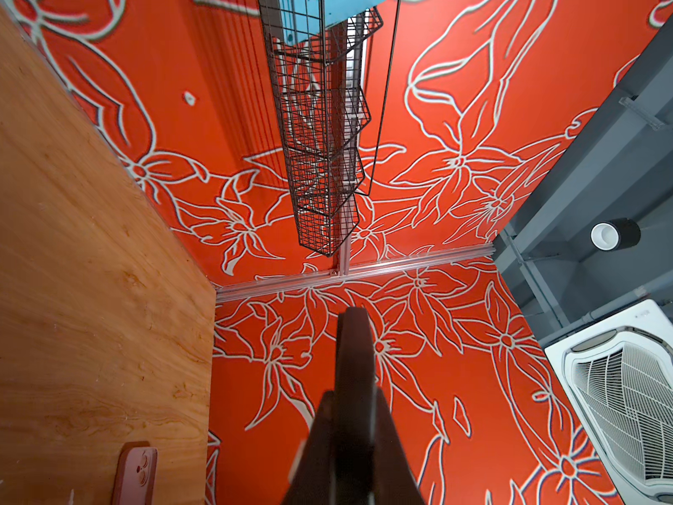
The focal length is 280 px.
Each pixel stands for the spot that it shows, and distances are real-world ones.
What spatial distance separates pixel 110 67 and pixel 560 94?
76.8cm

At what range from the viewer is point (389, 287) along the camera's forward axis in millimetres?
939

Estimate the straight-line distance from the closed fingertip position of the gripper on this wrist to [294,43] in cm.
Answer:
29.6

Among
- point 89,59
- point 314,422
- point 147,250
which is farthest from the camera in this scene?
point 147,250

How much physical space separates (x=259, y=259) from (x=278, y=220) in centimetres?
17.1

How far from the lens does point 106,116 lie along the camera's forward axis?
0.439m

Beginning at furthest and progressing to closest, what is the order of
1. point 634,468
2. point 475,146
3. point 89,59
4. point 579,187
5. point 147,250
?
1. point 579,187
2. point 634,468
3. point 475,146
4. point 147,250
5. point 89,59

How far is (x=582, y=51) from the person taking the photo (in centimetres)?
47.0

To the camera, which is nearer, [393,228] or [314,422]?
[314,422]

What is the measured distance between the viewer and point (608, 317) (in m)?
1.700

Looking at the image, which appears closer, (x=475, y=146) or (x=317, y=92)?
(x=317, y=92)

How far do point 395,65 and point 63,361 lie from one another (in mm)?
569

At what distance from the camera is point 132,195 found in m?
0.491

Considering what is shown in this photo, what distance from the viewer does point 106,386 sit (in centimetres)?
38.3

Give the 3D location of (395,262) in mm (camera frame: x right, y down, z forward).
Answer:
(203, 30, 960)

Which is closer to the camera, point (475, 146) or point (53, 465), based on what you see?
point (53, 465)

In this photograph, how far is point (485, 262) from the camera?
0.983 meters

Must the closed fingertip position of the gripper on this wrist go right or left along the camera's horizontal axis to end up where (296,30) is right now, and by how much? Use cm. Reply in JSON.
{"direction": "left", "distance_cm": 3.9}

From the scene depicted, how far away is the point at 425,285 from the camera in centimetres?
94.0

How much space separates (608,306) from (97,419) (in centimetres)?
242.4

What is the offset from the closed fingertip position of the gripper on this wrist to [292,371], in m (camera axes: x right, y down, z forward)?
(-0.123, 0.264, 0.717)

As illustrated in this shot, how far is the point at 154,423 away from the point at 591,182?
274.0 cm

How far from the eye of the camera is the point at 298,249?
0.816 meters

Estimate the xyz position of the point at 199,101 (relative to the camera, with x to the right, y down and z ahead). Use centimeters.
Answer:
(-21.6, -22.4, 44.7)

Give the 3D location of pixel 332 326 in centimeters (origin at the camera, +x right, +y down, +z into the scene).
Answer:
(-1.1, 21.0, 87.5)

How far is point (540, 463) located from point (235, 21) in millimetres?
1053

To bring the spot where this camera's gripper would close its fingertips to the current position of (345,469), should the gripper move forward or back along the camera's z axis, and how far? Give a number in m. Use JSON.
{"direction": "back", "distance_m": 0.030}
